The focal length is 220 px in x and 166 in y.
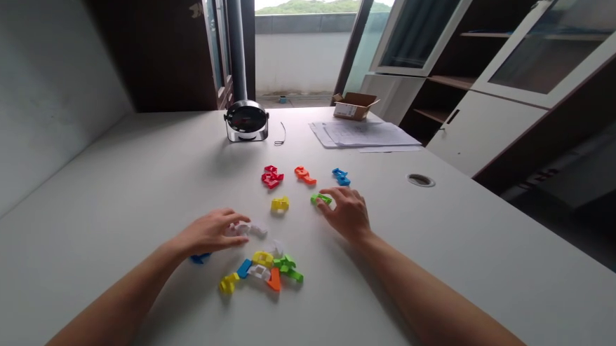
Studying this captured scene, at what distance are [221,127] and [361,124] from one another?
0.582 meters

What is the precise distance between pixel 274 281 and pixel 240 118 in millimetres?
586

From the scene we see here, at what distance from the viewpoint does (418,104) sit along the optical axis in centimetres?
791.1

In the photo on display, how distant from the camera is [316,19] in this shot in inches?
89.56

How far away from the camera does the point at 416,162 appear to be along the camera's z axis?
2.544ft

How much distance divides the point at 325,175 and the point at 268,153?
0.205m

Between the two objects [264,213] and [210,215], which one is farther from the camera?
[264,213]

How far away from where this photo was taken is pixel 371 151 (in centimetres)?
81.5

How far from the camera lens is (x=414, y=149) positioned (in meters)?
0.868

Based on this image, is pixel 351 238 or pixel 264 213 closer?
pixel 351 238

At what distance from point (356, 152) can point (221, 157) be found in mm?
448

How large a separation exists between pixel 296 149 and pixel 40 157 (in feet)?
2.621

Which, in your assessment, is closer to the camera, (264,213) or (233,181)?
(264,213)

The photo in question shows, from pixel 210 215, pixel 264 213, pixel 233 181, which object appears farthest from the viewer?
pixel 233 181

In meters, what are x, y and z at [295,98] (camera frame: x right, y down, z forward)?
(-0.189, -1.412, 3.092)

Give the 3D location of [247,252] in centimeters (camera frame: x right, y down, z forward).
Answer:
(-11.8, 20.1, 42.1)

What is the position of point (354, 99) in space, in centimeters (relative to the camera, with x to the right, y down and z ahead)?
(18.9, -42.5, 100.0)

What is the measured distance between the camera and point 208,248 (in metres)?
0.358

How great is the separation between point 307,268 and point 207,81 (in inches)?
40.74

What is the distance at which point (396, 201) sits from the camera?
0.685m

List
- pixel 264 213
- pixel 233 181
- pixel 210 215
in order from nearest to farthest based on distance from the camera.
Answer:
pixel 210 215
pixel 264 213
pixel 233 181

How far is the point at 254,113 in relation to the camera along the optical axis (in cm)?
71.1

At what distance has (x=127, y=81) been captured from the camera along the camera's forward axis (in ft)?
2.666
